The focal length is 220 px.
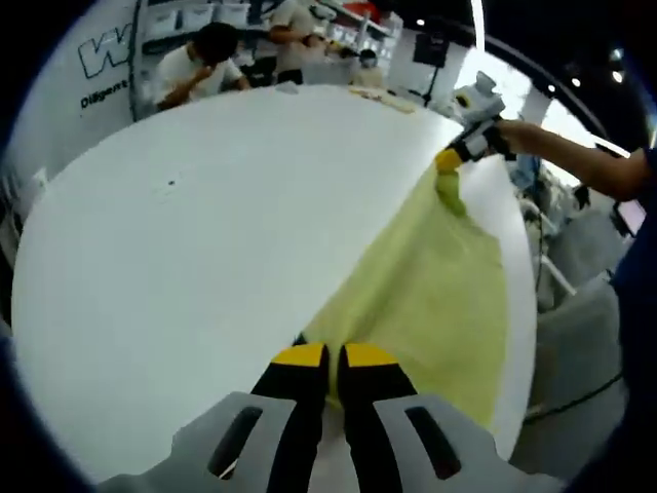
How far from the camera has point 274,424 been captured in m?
0.05

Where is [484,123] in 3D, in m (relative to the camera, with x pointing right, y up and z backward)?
(0.206, 0.172, -0.210)

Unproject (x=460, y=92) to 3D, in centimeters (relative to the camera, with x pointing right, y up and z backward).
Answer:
(18.2, 22.4, -21.4)

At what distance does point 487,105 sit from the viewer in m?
0.19

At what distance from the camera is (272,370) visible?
7.8 cm

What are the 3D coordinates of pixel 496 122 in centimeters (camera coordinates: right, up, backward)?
(22.7, 17.6, -20.3)

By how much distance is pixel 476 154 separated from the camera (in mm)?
231

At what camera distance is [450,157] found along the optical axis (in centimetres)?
25.6

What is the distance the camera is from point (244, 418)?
0.154ft

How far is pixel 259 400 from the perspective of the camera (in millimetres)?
56

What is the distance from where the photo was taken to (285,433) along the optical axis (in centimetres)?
4.4

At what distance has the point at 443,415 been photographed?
0.05 metres
